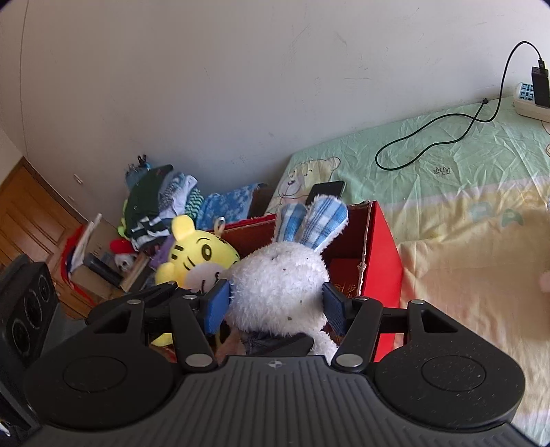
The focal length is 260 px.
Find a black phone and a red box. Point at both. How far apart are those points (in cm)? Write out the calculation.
Black phone: pixel (329, 188), depth: about 48.2 cm
Red box: pixel (363, 260), depth: about 19.4 cm
Difference in the image plane: about 10.1 cm
Depth difference = 48.2 - 19.4 = 28.8 cm
Total distance = sqrt(difference in the image plane^2 + depth difference^2) = sqrt(10.1^2 + 28.8^2) = 30.5 cm
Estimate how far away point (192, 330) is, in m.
0.070
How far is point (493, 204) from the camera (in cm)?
25.9
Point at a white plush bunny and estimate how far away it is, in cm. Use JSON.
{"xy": [277, 283], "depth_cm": 13.2}
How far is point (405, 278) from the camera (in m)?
0.289
